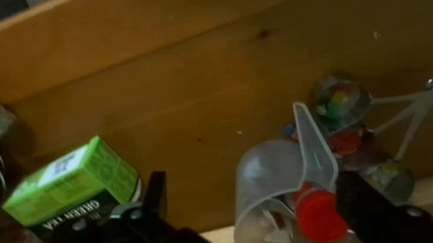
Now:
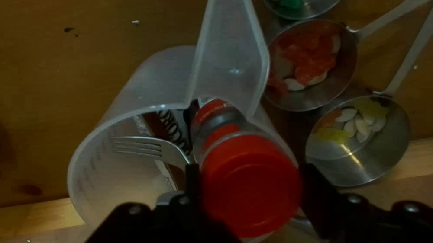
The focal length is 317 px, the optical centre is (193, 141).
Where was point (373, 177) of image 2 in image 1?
hidden
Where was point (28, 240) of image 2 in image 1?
out of view
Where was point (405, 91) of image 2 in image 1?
[407, 152]
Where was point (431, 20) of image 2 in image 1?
[414, 121]
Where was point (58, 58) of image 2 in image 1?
[191, 155]
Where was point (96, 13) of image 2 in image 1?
[217, 130]
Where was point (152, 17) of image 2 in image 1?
[249, 128]
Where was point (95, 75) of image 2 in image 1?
[212, 162]
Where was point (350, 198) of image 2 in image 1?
on the gripper
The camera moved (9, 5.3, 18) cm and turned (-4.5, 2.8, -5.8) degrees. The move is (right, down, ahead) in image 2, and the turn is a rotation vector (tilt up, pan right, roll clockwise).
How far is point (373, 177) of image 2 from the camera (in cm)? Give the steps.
Match in image 1: hidden, so can't triangulate
Estimated depth ≈ 28.8 cm
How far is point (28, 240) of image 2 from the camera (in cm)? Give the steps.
Match in image 1: out of view, so can't triangulate
Estimated depth ≈ 33.1 cm
